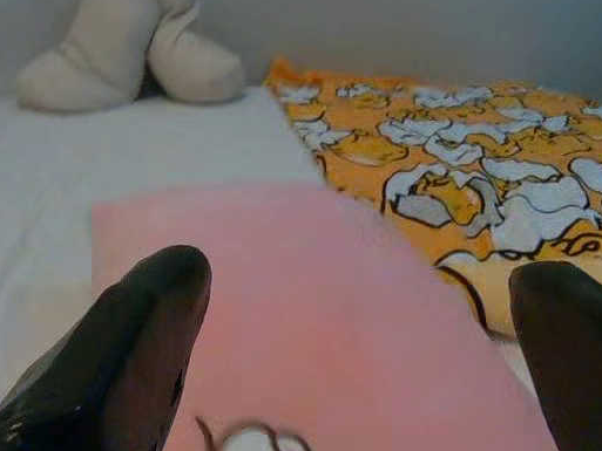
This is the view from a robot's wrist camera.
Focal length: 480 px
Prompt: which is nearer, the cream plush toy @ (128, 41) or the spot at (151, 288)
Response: spot at (151, 288)

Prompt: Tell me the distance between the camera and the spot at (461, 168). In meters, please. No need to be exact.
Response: 0.71

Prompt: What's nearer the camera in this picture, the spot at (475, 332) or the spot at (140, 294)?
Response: spot at (140, 294)

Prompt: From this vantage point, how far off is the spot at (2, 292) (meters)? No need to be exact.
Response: 0.45

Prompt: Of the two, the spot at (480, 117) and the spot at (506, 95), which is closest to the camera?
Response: spot at (480, 117)

